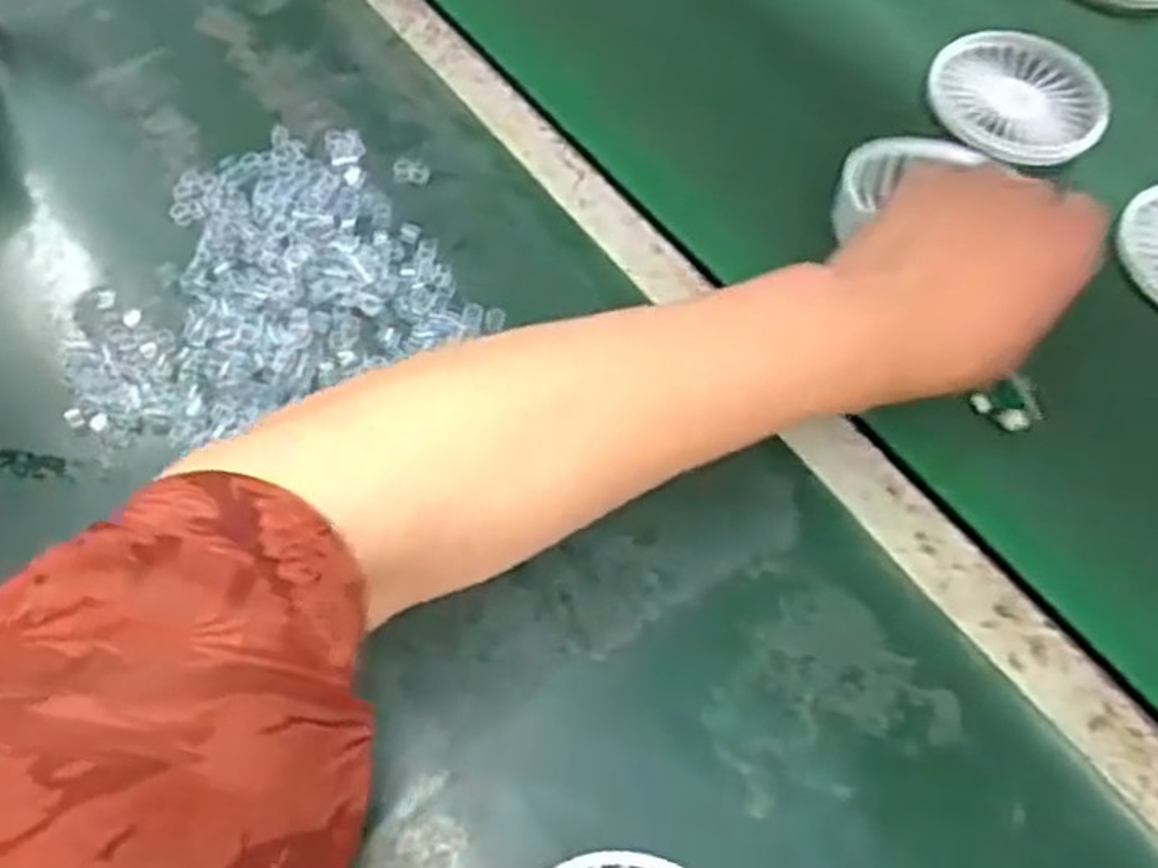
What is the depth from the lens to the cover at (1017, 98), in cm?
54.1
